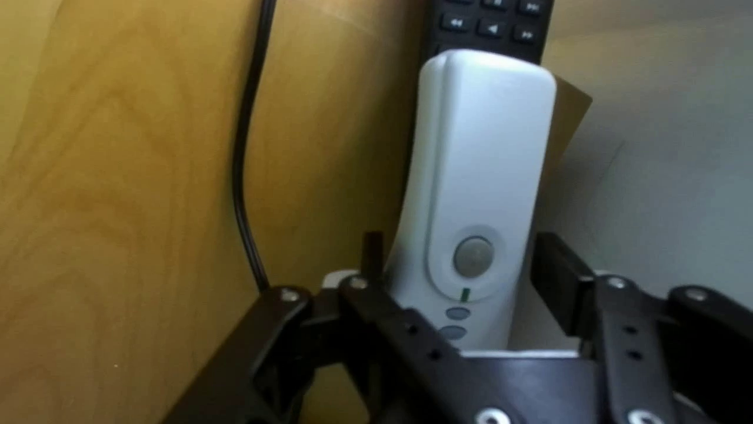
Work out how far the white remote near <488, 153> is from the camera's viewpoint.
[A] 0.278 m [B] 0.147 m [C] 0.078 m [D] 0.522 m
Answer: B
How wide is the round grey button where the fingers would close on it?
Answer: 0.016 m
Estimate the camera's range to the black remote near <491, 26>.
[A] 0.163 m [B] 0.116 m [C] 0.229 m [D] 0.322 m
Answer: A
